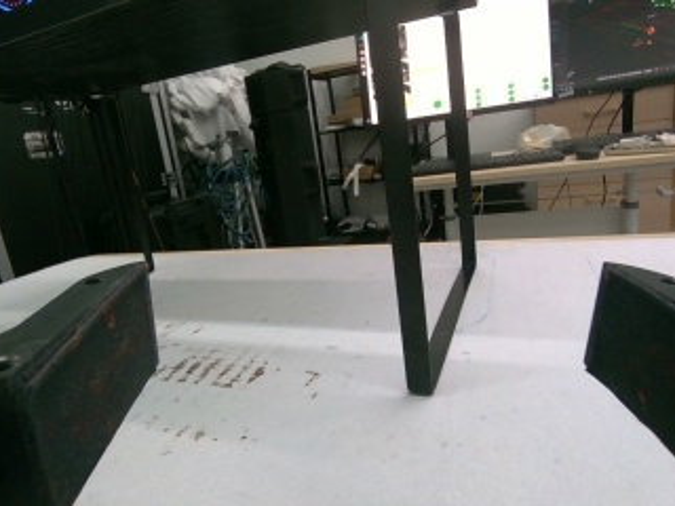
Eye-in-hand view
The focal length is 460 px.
Depth reading at pixel <574, 165>, in meters? Format: JSON

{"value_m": 1.17}

Camera-to-pixel <635, 72> range, in meters? Format: JSON

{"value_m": 1.36}

Is pixel <323, 435> nearer to the camera than pixel <315, 173>, or the other way round? Format: JSON

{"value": "pixel <323, 435>"}

What is the distance between the camera and pixel <549, 108>, in meters? Format: JSON

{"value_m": 2.08}

